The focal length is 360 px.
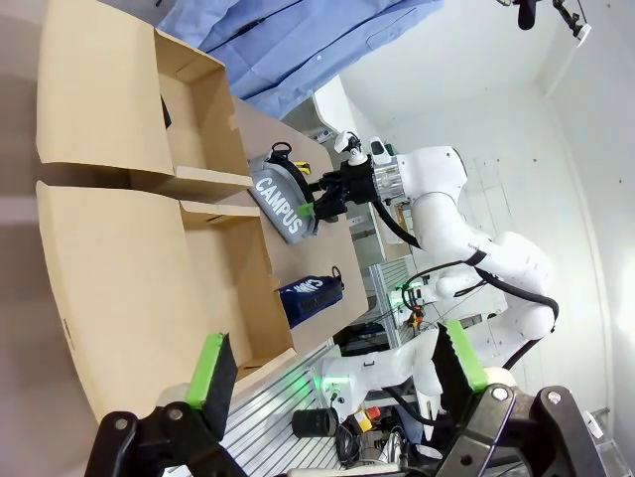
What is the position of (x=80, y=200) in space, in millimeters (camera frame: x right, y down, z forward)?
(-206, -38, 265)

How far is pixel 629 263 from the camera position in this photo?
2.21m

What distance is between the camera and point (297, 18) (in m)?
0.69

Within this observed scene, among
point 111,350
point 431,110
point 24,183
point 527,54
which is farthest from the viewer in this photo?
point 431,110

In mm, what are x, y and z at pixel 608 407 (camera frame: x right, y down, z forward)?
(2859, 1609, 2419)

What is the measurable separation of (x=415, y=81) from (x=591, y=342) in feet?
9.67

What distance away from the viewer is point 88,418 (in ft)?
0.99

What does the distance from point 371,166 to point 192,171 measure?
0.37 metres

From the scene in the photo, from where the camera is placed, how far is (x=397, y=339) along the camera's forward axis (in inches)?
78.55

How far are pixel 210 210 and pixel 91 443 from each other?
13.08 inches

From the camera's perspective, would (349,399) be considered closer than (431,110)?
Yes

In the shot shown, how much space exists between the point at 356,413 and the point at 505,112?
330.4 cm

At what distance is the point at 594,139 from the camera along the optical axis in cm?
238.7

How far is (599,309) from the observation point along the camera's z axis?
2.61 m

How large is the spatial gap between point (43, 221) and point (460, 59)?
10.535 ft

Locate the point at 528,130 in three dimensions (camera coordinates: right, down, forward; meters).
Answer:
(2.098, -1.124, 3.040)

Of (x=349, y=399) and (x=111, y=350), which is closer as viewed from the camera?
(x=111, y=350)

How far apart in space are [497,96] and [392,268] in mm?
2323

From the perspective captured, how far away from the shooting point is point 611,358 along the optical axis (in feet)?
8.25

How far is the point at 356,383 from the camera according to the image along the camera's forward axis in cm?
102.1

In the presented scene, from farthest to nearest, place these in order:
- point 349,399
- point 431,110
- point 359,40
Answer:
point 431,110
point 349,399
point 359,40

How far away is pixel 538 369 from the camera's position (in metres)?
2.83

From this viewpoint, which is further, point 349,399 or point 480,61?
point 480,61
